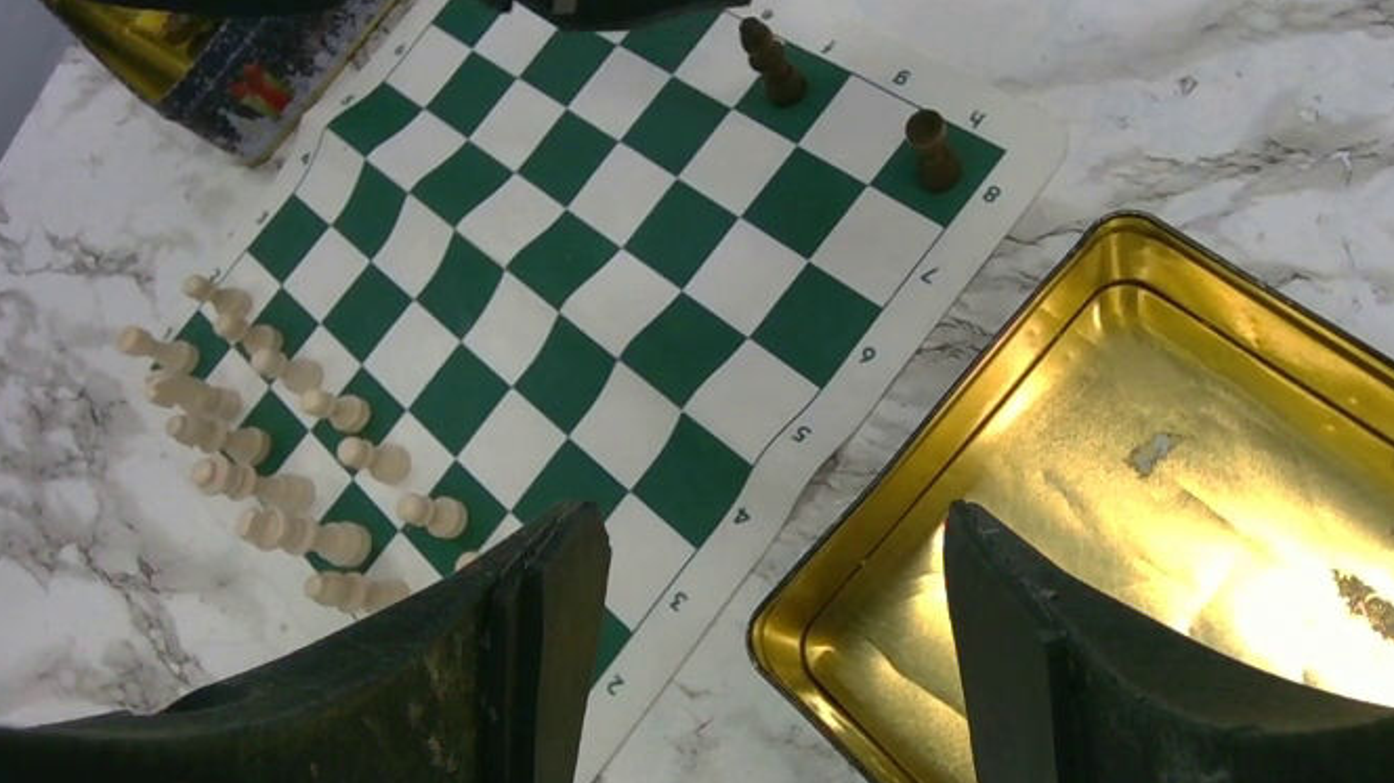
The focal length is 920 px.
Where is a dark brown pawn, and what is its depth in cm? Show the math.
Location: (937, 158)
Edges: (921, 110), (944, 189)
Size in pixels = sqrt((944 - 921)^2 + (189 - 110)^2) = 82 px
Real size: about 3.1 cm
Depth = focal length * real size / size in pixels = 920 * 3.1 / 82 = 34.8 cm
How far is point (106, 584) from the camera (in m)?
0.415
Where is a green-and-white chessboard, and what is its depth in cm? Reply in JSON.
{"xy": [622, 269], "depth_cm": 37.2}
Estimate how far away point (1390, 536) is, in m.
0.258
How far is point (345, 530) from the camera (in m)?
0.367
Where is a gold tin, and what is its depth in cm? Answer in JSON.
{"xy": [1214, 454], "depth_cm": 27.9}
